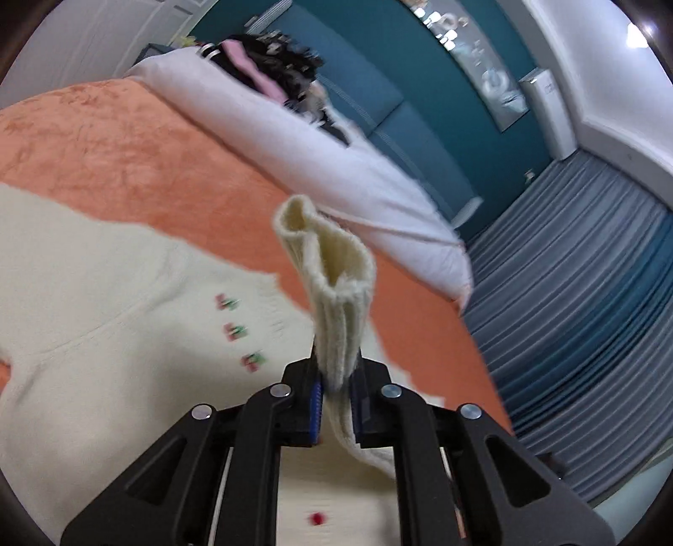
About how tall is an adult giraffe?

Around 4.5 to 5.5 metres

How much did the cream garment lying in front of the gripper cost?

I can't tell what the garment cost from a photo.

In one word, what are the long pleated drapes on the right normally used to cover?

Windows

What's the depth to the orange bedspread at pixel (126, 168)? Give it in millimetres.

232

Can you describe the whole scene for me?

A black gripper is holding up part of a cream knitted garment that is spread out on an orange surface in what looks like a bedroom. Behind it are a long white bolster-like item, a pile of dark and pink fabric, and a teal wall. Grey and blue curtains hang on the right.

